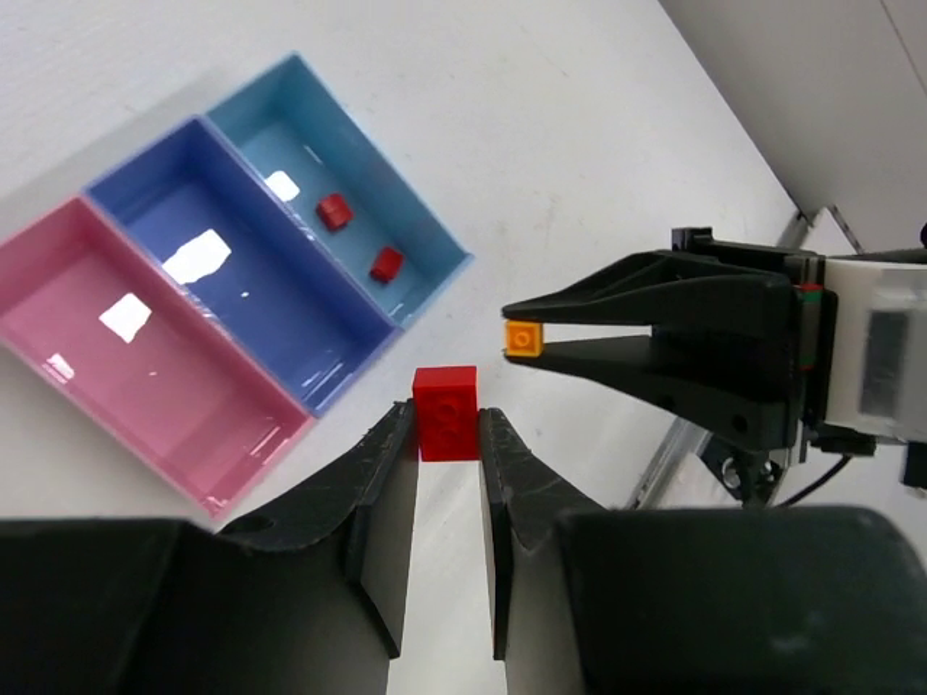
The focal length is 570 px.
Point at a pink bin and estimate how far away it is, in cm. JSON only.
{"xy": [91, 314], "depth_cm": 33.2}
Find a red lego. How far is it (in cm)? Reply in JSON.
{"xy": [442, 390], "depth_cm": 14.0}
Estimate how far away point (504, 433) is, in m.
0.119
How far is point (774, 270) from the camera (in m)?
0.213
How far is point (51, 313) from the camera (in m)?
0.323
